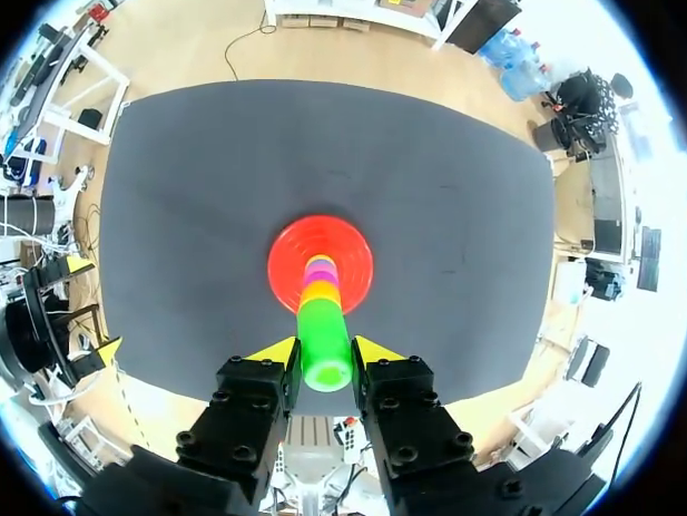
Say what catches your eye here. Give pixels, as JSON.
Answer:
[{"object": "green cylinder", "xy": [323, 346]}]

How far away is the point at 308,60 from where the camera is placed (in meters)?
0.969

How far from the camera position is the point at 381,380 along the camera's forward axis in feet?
0.253

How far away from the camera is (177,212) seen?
0.341 metres

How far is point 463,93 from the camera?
107.0 centimetres

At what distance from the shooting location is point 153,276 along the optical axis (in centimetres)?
34.5

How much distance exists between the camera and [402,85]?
104.1 cm

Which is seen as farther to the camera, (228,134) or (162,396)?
(162,396)

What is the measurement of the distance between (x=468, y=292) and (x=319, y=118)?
1.449ft

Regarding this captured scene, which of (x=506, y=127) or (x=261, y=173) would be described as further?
(x=506, y=127)

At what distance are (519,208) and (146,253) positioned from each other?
32.03 inches

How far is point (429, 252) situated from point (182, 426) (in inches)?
75.31

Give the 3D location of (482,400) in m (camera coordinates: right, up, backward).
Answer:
(1.058, -1.073, -1.302)

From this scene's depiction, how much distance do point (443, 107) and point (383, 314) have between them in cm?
43.7

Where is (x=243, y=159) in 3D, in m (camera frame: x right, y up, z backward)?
(-0.169, 0.167, -0.349)

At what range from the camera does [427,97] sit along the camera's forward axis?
1.064 meters

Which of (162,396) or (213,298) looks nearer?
(213,298)

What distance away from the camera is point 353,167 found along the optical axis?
0.378 m
